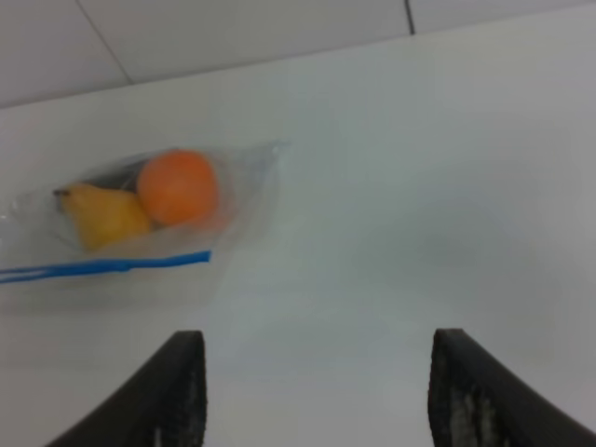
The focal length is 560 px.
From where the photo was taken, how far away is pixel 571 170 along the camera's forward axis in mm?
439

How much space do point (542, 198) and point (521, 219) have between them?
0.03 meters

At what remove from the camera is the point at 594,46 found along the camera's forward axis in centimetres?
51.3

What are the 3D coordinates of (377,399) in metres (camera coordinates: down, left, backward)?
(0.116, -0.055, -0.381)

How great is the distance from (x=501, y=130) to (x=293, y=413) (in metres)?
0.29

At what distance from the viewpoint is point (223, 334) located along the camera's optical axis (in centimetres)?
45.8

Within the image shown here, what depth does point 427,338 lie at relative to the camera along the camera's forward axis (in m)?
0.39

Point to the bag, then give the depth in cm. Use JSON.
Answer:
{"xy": [129, 219], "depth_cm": 51.4}

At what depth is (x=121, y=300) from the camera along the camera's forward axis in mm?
519

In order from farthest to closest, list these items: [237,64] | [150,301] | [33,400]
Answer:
[237,64] → [150,301] → [33,400]

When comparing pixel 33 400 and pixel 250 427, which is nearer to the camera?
pixel 33 400

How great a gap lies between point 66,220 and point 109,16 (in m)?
0.25

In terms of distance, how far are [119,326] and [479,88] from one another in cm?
39.5

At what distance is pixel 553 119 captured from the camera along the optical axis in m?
0.48

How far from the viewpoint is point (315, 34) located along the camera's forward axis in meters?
0.65

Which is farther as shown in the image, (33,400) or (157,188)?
(157,188)

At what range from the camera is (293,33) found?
25.54 inches

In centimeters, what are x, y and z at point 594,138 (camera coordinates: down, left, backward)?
(-7.0, -23.7, -45.1)
